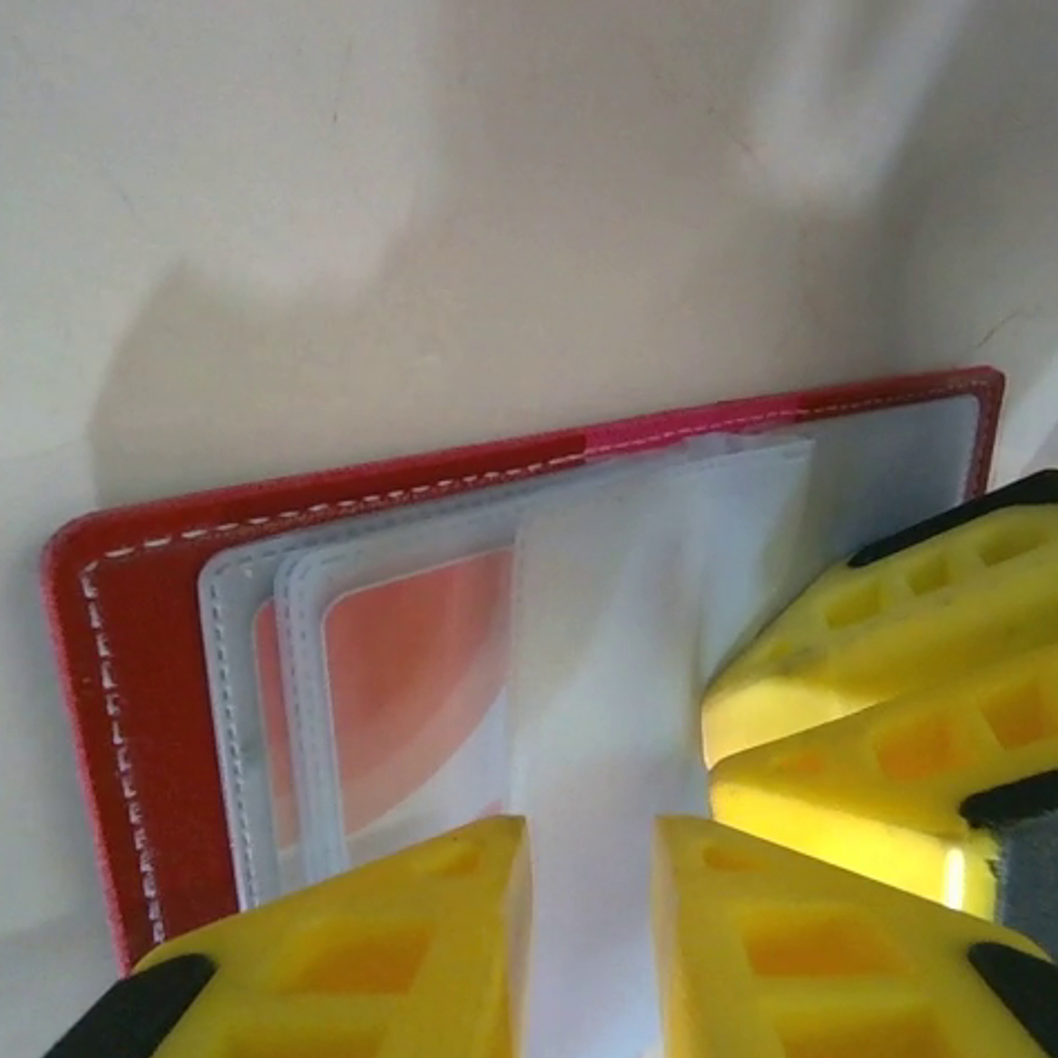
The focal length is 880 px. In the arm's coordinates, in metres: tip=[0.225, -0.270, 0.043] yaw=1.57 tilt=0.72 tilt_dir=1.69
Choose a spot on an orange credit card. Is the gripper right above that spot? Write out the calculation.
Orange credit card: pixel (419, 669)
Spot straight below the gripper: (487, 776)
Error right in the picture ≈ -0.008 m
Error up in the picture ≈ 0.018 m
Picture right, in the arm's axes = (cos(yaw), sin(yaw)) = (cos(1.57), sin(1.57)) = (0.001, 1.000)
Picture up, in the arm's axes = (-sin(yaw), cos(yaw)) = (-1.000, 0.001)
Move = error right × picture right + error up × picture up = -0.008 × (0.001, 1.000) + 0.018 × (-1.000, 0.001) = (-0.018, -0.008) m
New position = tip + move = (0.225, -0.270) + (-0.018, -0.008) = (0.207, -0.278) m
Length of the move = √((-0.018)² + (-0.008)²) = 0.01970 m
Lined up (within 0.02 m)? 0.01970 < 0.02, so yes
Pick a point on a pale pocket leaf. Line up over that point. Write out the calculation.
Pale pocket leaf: pixel (609, 647)
Spot straight below the gripper: (487, 776)
Error right in the picture ≈ 0.020 m
Error up in the picture ≈ 0.011 m
Picture right, in the arm's axes = (cos(yaw), sin(yaw)) = (cos(1.57), sin(1.57)) = (0.001, 1.000)
Picture up, in the arm's axes = (-sin(yaw), cos(yaw)) = (-1.000, 0.001)
Move = error right × picture right + error up × picture up = 0.020 × (0.001, 1.000) + 0.011 × (-1.000, 0.001) = (-0.011, 0.020) m
New position = tip + move = (0.225, -0.270) + (-0.011, 0.020) = (0.214, -0.250) m
Length of the move = √((-0.011)² + 0.020²) = 0.023 m
Already lined up (within 0.02 m)? 0.023 ≥ 0.02, so no
